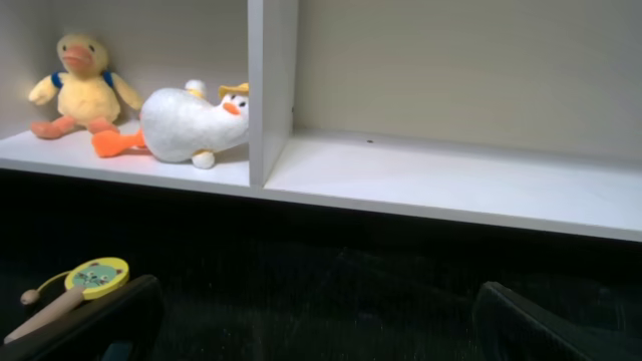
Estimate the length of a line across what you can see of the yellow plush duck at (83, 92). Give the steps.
Actual size ≈ 10.8 cm
Opposite edges: (75, 34), (88, 128)
Size in pixels = √((88 − 75)² + (128 − 34)²) = 95 px
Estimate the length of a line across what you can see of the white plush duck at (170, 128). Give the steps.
Actual size ≈ 7.3 cm
Opposite edges: (168, 162), (173, 88)
Size in pixels = √((173 − 168)² + (162 − 88)²) = 74 px
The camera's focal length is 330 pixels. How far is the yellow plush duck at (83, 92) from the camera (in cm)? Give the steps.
Depth = focal length × actual size / size in pixels = 330 × 10.8 / 95 = 37.5 cm
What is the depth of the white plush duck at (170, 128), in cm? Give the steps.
Depth = focal length × actual size / size in pixels = 330 × 7.3 / 74 = 32.6 cm
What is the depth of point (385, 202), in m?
0.309
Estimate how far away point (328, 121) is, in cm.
46.1
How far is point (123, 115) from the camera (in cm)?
42.0
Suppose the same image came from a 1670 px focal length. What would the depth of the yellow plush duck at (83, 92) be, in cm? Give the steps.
Depth = focal length × actual size / size in pixels = 1670 × 10.8 / 95 = 189.9 cm
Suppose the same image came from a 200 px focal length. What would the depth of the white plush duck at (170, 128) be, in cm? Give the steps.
Depth = focal length × actual size / size in pixels = 200 × 7.3 / 74 = 19.7 cm
